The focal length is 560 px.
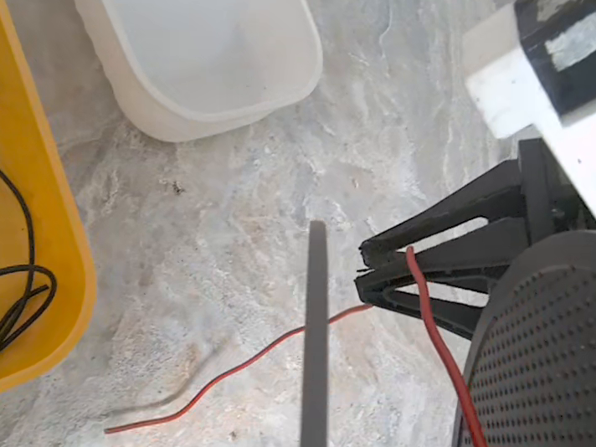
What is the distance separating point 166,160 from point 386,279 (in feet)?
0.74

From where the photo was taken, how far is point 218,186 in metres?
0.44

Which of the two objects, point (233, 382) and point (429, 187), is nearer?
point (233, 382)

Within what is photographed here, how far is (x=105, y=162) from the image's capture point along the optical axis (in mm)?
397

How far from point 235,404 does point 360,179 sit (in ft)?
0.76

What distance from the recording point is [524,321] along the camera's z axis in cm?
14.6

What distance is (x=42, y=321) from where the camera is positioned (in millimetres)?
320

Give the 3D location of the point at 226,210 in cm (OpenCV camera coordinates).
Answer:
(-5.7, -0.7, 44.0)

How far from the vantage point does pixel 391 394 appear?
0.48 metres

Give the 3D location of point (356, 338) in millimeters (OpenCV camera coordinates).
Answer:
(49, 95, 478)

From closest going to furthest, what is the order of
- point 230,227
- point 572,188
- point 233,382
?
point 572,188 < point 233,382 < point 230,227

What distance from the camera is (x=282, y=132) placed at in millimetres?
492

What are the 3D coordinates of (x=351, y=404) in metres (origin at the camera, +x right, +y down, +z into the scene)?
(0.043, 0.143, 0.456)

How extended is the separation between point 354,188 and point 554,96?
34.5cm

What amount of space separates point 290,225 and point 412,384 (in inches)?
6.91

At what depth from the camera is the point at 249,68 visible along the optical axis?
0.49 meters

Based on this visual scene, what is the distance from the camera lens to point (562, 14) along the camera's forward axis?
167 mm

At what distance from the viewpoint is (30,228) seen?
34.4 centimetres

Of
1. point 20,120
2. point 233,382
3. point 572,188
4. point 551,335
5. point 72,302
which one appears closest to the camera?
point 551,335

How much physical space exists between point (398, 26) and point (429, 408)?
0.38 meters

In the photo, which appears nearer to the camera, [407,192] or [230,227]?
[230,227]

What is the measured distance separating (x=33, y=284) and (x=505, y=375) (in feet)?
0.95

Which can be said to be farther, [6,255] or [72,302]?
[6,255]
